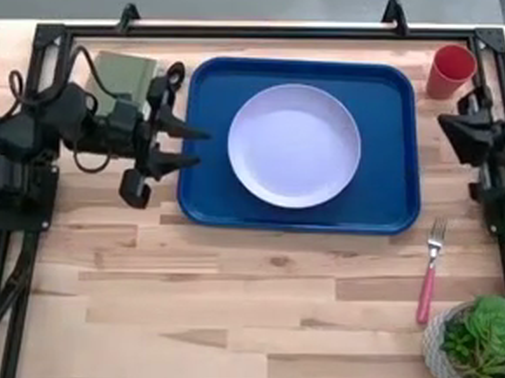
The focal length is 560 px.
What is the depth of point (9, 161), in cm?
91.3
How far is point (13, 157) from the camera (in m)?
0.923
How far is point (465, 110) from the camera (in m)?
0.870
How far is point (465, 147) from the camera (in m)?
0.796
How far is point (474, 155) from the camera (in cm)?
77.9
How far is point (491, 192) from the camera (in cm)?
74.0
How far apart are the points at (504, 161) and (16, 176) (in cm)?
76.0
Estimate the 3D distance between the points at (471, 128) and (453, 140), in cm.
3.3
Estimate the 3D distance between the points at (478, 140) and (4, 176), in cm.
72.5
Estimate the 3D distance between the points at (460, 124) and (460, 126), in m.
0.011
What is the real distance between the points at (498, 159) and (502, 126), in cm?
4.9
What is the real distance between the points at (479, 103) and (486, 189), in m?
0.157
